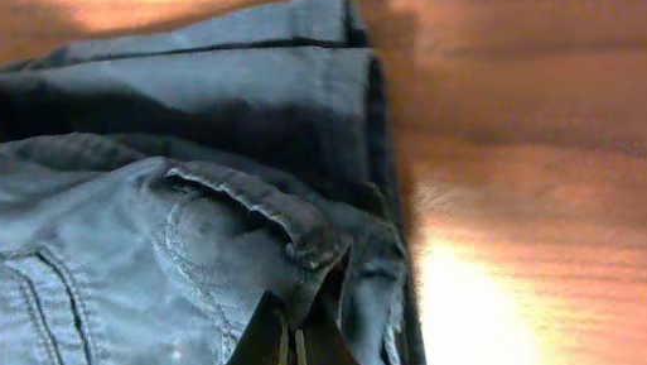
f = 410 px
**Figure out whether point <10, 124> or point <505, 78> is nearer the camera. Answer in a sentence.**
Of point <10, 124> and point <505, 78>, the one nearer the lens is point <505, 78>.

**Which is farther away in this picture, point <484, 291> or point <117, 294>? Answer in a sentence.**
Of the two, point <484, 291> and point <117, 294>, the farther is point <117, 294>.

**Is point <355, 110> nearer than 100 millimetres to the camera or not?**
No.

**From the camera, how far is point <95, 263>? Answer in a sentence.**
Point <95, 263> appears at a camera distance of 160 millimetres.

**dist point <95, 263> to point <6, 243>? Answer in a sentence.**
As the crow flies, point <95, 263> to point <6, 243> is 43 millimetres.

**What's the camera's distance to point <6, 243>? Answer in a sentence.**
The camera is separated from point <6, 243> by 164 millimetres.

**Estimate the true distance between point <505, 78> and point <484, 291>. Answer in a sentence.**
The Euclidean distance from point <505, 78> to point <484, 291> measures 65 millimetres.

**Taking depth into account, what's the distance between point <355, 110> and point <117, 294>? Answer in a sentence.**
distance from point <355, 110> to point <117, 294> is roughly 121 millimetres

